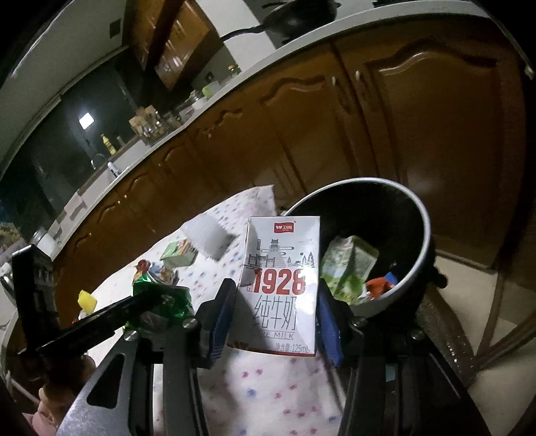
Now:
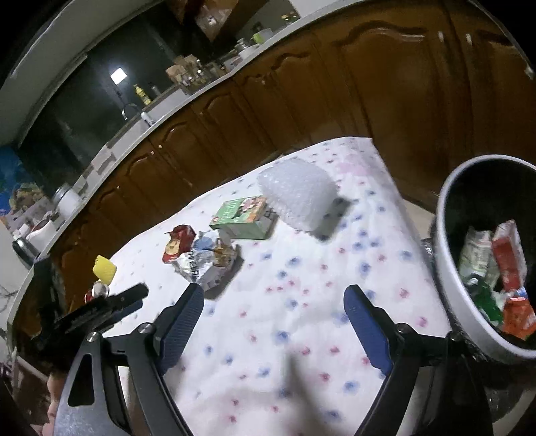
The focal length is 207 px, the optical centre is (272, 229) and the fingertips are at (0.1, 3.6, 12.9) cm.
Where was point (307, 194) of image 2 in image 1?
[204, 236]
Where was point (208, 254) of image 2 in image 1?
[158, 275]
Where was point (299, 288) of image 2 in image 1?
[203, 288]
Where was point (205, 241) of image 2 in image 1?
[155, 268]
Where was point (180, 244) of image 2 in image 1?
[142, 273]
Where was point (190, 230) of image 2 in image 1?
[148, 262]
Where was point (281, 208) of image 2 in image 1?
[196, 245]
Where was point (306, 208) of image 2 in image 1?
[204, 243]
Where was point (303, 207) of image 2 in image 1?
[202, 243]
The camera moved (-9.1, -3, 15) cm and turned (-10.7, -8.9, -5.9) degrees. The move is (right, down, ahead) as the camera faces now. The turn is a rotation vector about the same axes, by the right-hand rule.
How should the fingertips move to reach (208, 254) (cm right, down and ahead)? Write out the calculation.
In image 1: (158, 275)
Lens distortion: too large to triangulate
Depth ≈ 22.6 cm
Right of the camera ≈ -7.2 cm
Down from the camera ≈ 2.8 cm
From the fingertips = (right, down, depth) − fingertips = (-7.2, 2.8, 22.6) − (0.1, 3.6, 12.9) = (-7.3, -0.8, 9.7) cm
Is that point where the fingertips would close? no
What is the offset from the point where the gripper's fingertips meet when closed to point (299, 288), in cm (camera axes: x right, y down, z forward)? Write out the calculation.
In image 1: (203, 288)
Lens distortion: too large to triangulate
Depth ≈ 17.9 cm
Right of the camera ≈ 2.5 cm
Down from the camera ≈ 5.3 cm
From the fingertips = (right, down, depth) − fingertips = (2.5, 5.3, 17.9) − (0.1, 3.6, 12.9) = (2.4, 1.7, 5.0) cm
Is that point where the fingertips would close? no
